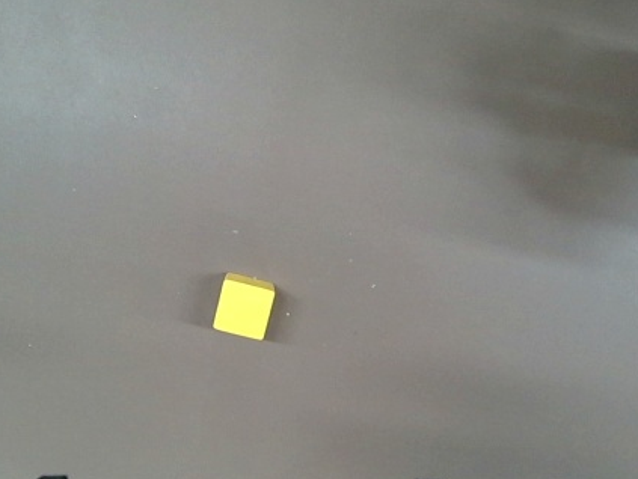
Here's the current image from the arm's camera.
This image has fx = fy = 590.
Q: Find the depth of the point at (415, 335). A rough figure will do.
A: About 0.61 m.
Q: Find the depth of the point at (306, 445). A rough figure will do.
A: About 0.62 m.
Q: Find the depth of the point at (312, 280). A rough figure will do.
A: About 0.60 m.
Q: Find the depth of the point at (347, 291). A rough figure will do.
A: About 0.61 m.
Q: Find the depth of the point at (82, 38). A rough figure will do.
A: About 0.57 m.
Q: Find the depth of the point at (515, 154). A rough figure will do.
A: About 0.60 m.
